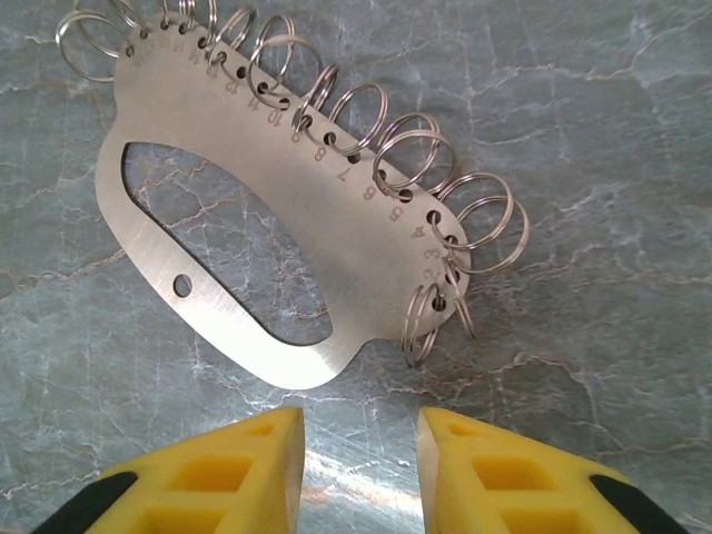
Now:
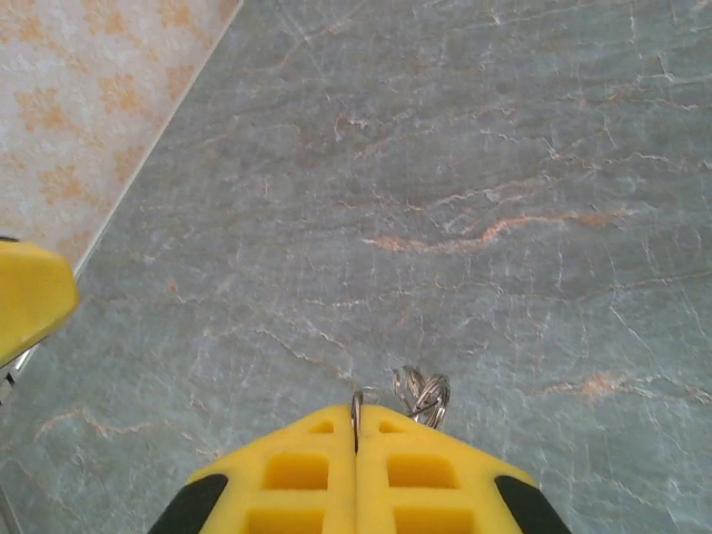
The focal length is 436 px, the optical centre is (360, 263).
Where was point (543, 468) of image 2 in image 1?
[420, 95]
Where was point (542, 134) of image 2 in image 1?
out of view
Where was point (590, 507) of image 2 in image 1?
[506, 125]
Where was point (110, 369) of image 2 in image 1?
out of view
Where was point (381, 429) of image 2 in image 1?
on the gripper
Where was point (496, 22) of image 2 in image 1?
out of view
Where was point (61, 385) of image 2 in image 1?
out of view
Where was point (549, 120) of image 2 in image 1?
out of view
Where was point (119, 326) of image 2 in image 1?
out of view
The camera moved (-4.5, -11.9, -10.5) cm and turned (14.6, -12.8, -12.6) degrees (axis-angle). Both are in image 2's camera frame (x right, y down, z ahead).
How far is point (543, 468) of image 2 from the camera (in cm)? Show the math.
Same point in image 1: (420, 95)
Lens distortion: small
Corrected for the turn = (420, 95) rotated by (-14.6, 12.8, 12.6) degrees = (541, 234)
Shift in y = 234 - 468 = -234 px
Pixels from centre = 234 - 263 = -29 px
Depth = (focal length × move down - pixels from centre × move ahead) / shift = (436 × (-11.9) - (-29) × (-10.5)) / (-234) = (-5188.4 - 304.5) / (-234) = -5492.9 / (-234) = 23.5 cm
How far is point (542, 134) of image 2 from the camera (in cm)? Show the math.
Same point in image 1: out of view, so can't triangulate
Depth ≈ 30.1 cm
